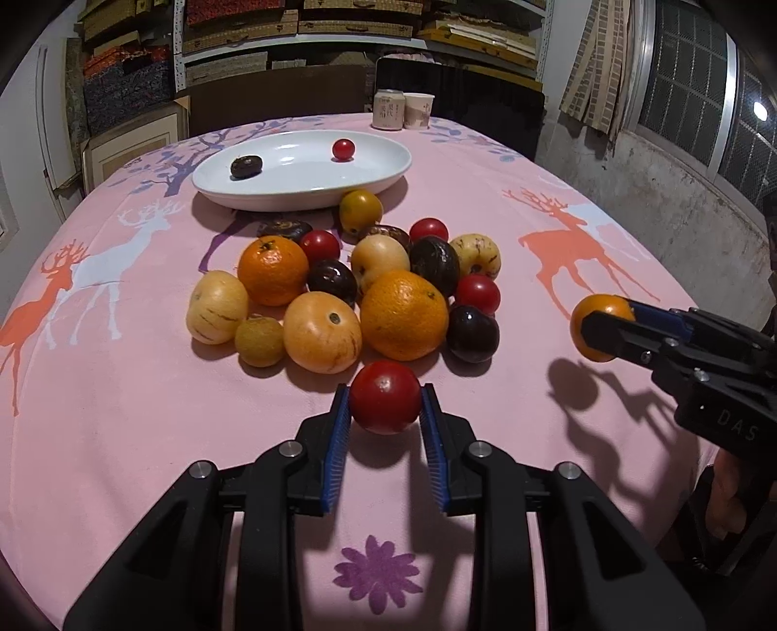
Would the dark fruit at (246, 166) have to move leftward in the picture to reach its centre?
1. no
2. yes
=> 1. no
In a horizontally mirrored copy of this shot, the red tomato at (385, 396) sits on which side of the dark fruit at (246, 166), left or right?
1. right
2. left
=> 2. left
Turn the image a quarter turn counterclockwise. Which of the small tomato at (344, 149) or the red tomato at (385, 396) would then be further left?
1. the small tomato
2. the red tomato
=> 1. the small tomato
